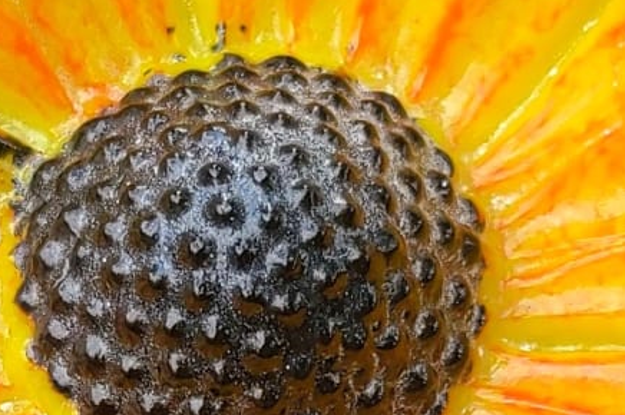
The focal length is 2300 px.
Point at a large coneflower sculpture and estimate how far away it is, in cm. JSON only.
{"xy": [237, 272], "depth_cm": 16.5}
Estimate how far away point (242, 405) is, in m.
0.17
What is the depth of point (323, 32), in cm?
18.5
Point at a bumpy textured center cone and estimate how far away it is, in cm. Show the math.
Location: (250, 275)
Edges: (16, 248), (480, 306)
Apparent size = √((480 − 16)² + (306 − 248)²) = 468 px
True size ≈ 3.4 cm
Depth = focal length × true size / apparent size = 2300 × 3.4 / 468 = 16.7 cm
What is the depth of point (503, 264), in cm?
18.1
